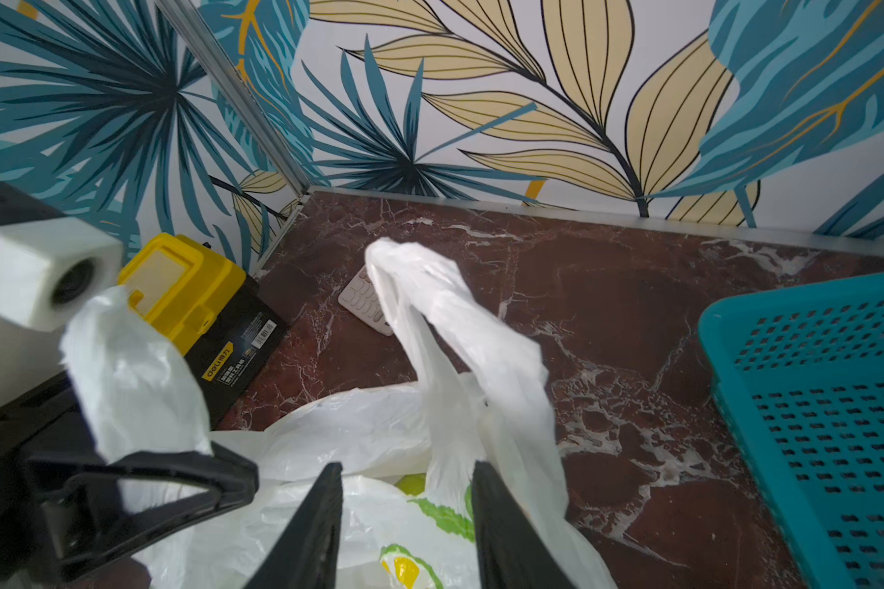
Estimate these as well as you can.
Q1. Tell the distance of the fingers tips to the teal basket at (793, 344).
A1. approximately 390 mm

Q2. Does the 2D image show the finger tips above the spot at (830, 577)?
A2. yes

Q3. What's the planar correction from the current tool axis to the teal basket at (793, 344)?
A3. 337 mm to the right, 81 mm down

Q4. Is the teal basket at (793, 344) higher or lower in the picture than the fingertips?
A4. higher

